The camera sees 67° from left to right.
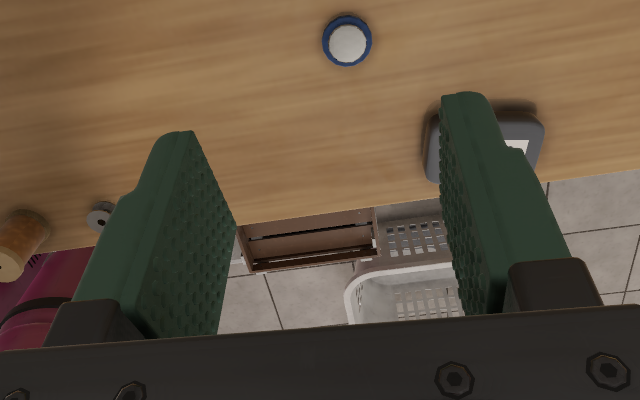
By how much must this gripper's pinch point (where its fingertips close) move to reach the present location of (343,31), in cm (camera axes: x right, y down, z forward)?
(1.2, -8.5, 13.6)

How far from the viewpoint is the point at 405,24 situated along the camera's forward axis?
0.27 metres

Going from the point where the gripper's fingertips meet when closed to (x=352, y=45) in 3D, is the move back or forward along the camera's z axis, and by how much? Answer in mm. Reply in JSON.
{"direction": "forward", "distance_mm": 141}

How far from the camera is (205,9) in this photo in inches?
10.54

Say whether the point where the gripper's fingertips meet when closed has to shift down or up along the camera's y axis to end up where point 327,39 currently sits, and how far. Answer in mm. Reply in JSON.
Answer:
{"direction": "up", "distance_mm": 82}

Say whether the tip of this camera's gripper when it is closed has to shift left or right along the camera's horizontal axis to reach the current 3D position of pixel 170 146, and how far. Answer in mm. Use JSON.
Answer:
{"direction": "left", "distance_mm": 38}

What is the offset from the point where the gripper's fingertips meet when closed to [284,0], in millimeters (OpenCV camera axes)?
(-21, -101, 134)

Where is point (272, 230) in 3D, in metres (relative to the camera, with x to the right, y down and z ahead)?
(-0.116, 0.074, 1.178)

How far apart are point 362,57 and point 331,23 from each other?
2.6cm

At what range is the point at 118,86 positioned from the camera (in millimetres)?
294

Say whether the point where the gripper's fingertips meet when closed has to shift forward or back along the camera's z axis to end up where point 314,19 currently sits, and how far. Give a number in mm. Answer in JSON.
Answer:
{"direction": "forward", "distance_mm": 139}

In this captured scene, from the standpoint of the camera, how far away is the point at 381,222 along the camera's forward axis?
149.9 centimetres

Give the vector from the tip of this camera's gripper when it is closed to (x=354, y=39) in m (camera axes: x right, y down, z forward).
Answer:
(0.018, -0.081, 0.139)

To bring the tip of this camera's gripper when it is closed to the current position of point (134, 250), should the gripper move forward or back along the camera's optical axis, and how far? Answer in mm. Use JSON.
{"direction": "back", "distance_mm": 37}

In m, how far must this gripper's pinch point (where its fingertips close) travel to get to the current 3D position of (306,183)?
0.20

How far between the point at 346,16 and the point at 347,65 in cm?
2.7

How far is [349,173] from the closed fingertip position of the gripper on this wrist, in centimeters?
20.0

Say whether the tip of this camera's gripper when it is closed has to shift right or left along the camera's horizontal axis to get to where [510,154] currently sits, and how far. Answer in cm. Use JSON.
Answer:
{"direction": "right", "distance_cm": 3.6}

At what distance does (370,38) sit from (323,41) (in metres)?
0.03

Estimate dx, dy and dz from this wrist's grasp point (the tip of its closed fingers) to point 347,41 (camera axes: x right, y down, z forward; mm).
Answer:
(14, -80, 139)
